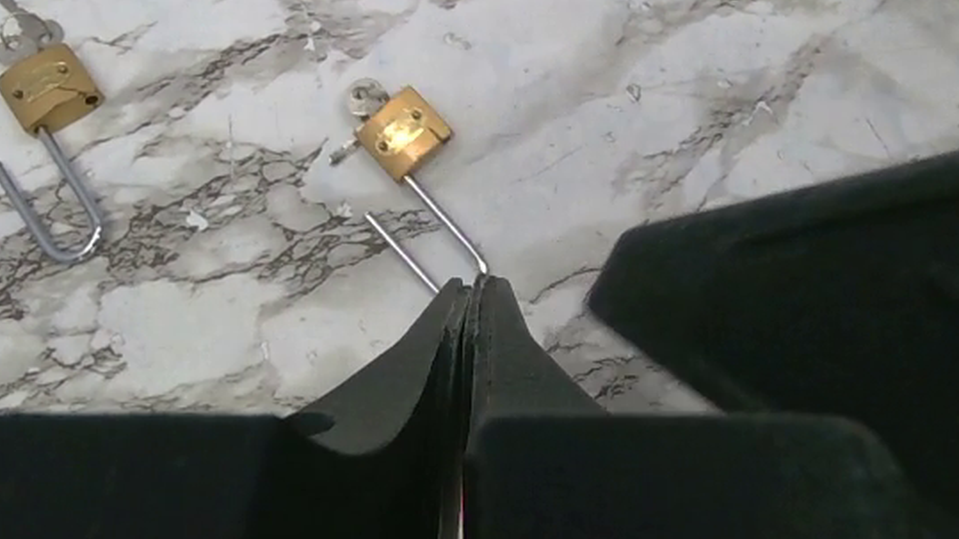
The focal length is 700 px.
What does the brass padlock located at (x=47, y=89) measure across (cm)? ~3.0 centimetres
